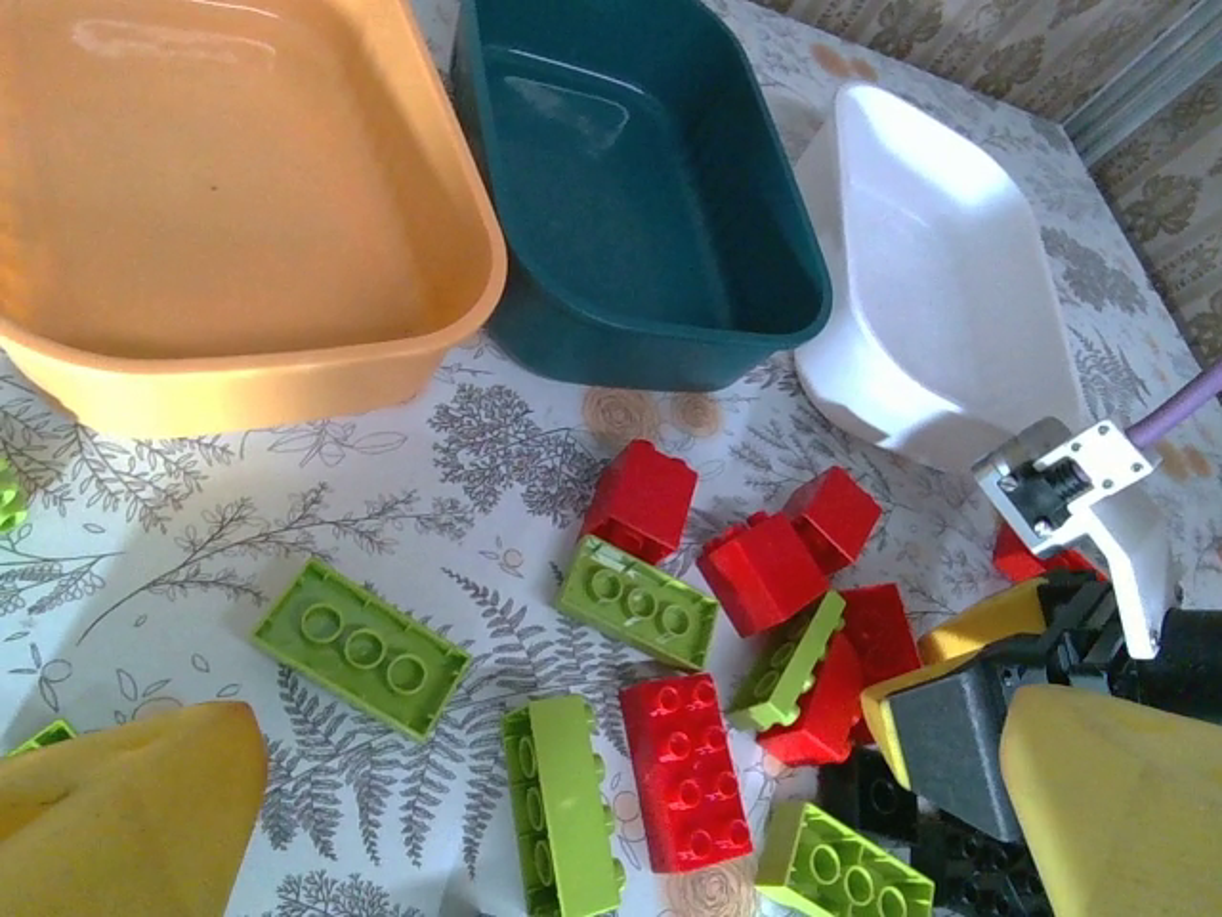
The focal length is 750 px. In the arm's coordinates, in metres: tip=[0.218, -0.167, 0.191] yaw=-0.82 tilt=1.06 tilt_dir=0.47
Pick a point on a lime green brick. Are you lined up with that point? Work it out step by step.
Lime green brick: pixel (564, 814)
Going straight down, the gripper lands at: (375, 834)
Offset right in the picture ≈ 0.050 m
Offset up in the picture ≈ 0.005 m
Picture right, in the arm's axes = (cos(yaw), sin(yaw)) = (cos(-0.82), sin(-0.82)) = (0.682, -0.731)
Picture up, in the arm's axes = (-sin(yaw), cos(yaw)) = (0.731, 0.682)
Move = offset right * picture right + offset up * picture up = 0.050 * (0.682, -0.731) + 0.005 * (0.731, 0.682) = (0.038, -0.033) m
Target = tip + move = (0.218, -0.167) + (0.038, -0.033) = (0.256, -0.200) m
Distance to move = sqrt(0.038^2 + (-0.033)^2) = 0.050 m
Lined up (within 0.02 m)? 0.050 >= 0.02, so no
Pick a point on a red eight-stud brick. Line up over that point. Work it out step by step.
Red eight-stud brick: pixel (682, 763)
Going straight down, the gripper lands at: (375, 834)
Offset right in the picture ≈ 0.099 m
Offset up in the picture ≈ 0.024 m
Picture right, in the arm's axes = (cos(yaw), sin(yaw)) = (cos(-0.82), sin(-0.82)) = (0.682, -0.731)
Picture up, in the arm's axes = (-sin(yaw), cos(yaw)) = (0.731, 0.682)
Move = offset right * picture right + offset up * picture up = 0.099 * (0.682, -0.731) + 0.024 * (0.731, 0.682) = (0.085, -0.056) m
Target = tip + move = (0.218, -0.167) + (0.085, -0.056) = (0.303, -0.223) m
Distance to move = sqrt(0.085^2 + (-0.056)^2) = 0.102 m
Already lined up (within 0.02 m)? 0.102 >= 0.02, so no
